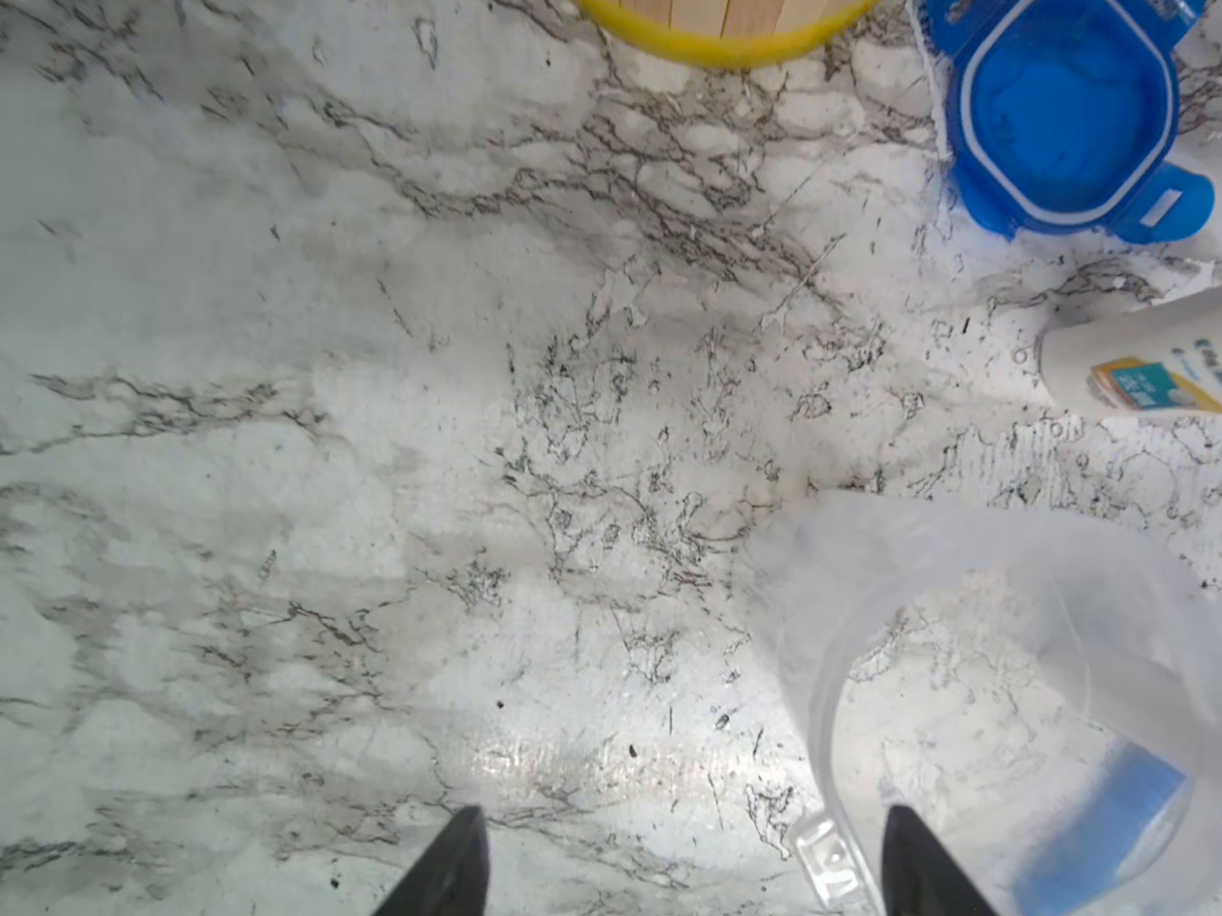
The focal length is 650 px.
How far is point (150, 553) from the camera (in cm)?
22.9
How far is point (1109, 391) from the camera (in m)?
0.219
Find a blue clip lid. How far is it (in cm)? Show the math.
Location: (1061, 88)
Edge pixels: (947, 99), (1178, 93)
Span in the image = √((1178 - 947)² + (99 - 93)²) = 231 px
Actual span ≈ 8.4 cm
Depth = focal length · actual span / span in the image = 650 · 8.4 / 231 = 23.6 cm
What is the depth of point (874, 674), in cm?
24.9
